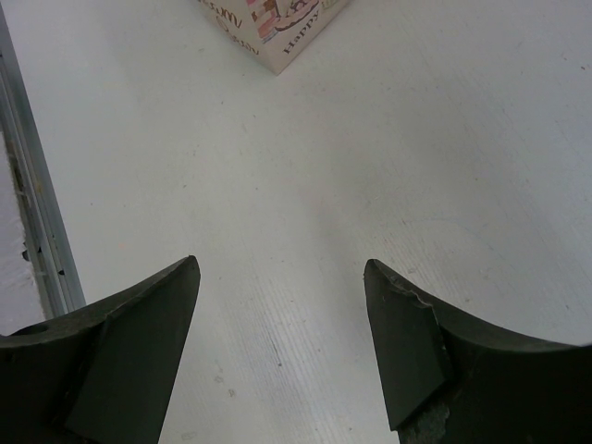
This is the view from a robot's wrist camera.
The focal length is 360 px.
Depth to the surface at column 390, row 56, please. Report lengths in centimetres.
It's roughly 32.8cm from the lens.
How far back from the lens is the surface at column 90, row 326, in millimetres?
About 77mm from the camera.
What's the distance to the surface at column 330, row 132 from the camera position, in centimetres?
The surface at column 330, row 132 sits about 32.6cm away.
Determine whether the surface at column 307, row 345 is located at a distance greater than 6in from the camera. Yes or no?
yes
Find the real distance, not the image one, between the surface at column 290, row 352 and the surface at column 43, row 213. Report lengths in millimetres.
approx 300mm
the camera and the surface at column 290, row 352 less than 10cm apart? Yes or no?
no
